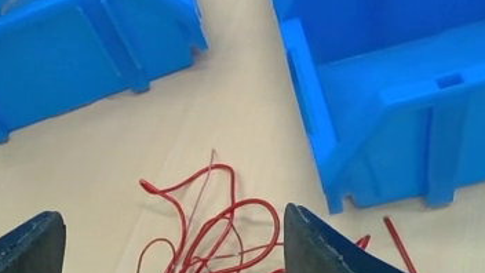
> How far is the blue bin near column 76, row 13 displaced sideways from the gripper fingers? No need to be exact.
76 mm to the left.
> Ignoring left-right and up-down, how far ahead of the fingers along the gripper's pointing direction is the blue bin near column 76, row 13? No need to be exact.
246 mm.
